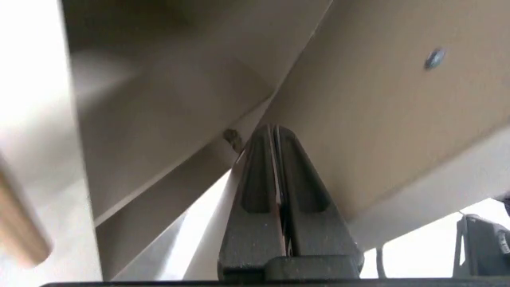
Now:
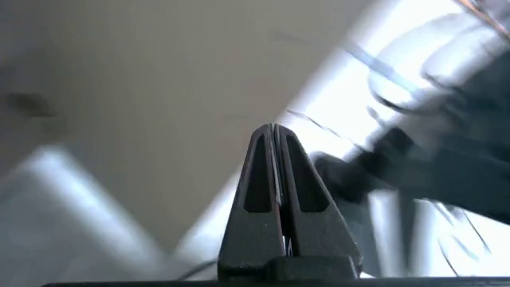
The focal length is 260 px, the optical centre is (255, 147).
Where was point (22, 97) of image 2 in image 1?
[226, 131]
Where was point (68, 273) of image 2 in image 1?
out of view
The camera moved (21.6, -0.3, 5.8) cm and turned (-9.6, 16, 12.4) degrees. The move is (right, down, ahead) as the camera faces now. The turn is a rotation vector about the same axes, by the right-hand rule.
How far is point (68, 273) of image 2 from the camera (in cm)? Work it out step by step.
Match in image 1: out of view, so can't triangulate
Depth ~ 58.2 cm
